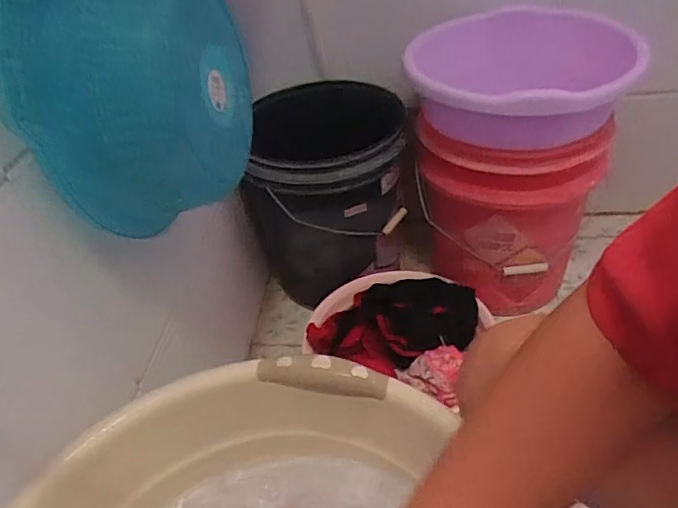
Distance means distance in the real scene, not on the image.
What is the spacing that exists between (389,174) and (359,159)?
9.2 cm

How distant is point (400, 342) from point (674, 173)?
0.780 meters

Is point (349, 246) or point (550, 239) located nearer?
point (550, 239)

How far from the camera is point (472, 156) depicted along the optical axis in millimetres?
812

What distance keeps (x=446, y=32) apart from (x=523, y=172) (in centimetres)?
29.6

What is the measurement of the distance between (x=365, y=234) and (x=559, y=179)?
345 millimetres

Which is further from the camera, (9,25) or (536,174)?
(536,174)

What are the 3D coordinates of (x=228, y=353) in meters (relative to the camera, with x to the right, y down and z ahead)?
(-0.226, 0.204, 1.072)

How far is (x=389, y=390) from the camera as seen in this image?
1.445 ft

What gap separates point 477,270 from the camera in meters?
0.969

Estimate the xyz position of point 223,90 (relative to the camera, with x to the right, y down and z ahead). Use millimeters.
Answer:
(-122, -174, 557)

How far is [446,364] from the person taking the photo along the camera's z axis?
0.802m

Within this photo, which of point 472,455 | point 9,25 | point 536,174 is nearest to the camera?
point 472,455

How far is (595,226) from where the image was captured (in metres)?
1.218

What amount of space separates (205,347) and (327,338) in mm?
291

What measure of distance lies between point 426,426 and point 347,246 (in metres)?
0.597

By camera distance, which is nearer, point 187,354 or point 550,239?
point 550,239

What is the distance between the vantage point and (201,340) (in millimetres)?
1042

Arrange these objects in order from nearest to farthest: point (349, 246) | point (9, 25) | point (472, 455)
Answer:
point (472, 455) < point (9, 25) < point (349, 246)

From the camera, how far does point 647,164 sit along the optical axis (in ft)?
3.724

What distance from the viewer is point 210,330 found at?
1040 mm

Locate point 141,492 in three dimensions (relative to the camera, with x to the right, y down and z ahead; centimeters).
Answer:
(-17.7, 21.4, 46.9)

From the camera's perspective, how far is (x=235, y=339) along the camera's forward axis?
3.514 ft
